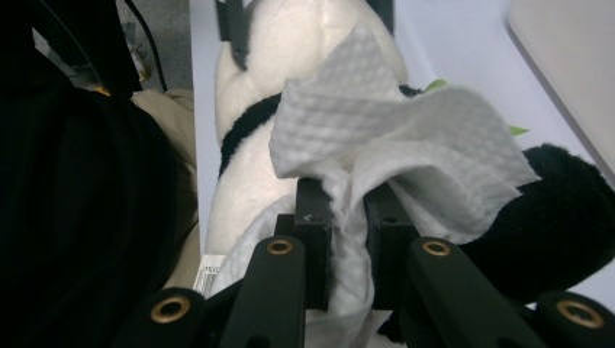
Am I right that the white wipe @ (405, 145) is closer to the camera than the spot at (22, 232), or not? Yep
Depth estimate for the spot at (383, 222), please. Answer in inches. Looks like 3 in.
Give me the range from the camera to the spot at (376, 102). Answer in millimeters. About 87 mm.
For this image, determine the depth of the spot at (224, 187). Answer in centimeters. The spot at (224, 187) sits about 14 cm away.
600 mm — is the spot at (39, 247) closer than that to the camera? Yep
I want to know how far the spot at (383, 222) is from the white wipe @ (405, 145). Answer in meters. Just about 0.03 m.
